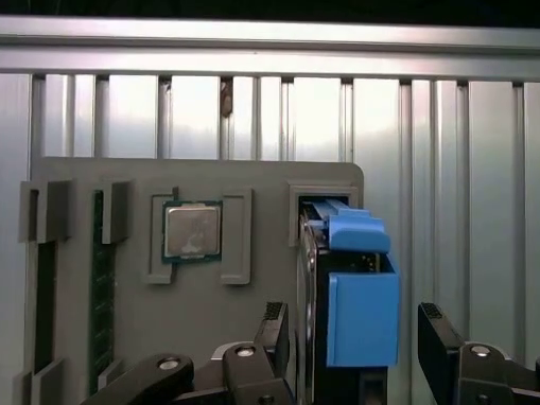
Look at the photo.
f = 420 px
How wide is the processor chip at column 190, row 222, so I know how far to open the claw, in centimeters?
3.3 centimeters
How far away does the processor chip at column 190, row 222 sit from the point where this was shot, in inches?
10.0 inches
